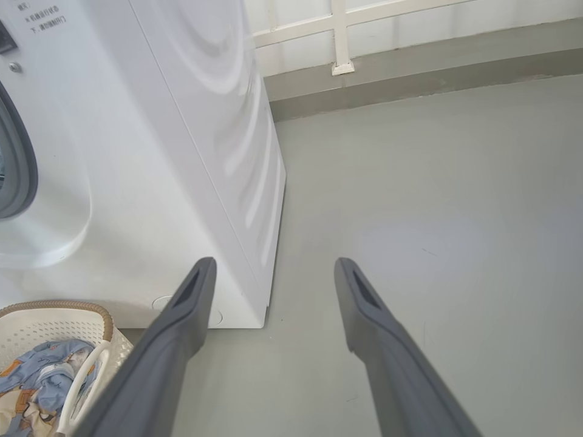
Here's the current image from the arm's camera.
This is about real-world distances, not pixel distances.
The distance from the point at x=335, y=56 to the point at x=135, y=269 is 852 mm.
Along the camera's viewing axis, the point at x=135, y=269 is 362 mm out.
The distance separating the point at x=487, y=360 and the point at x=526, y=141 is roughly 505 mm.
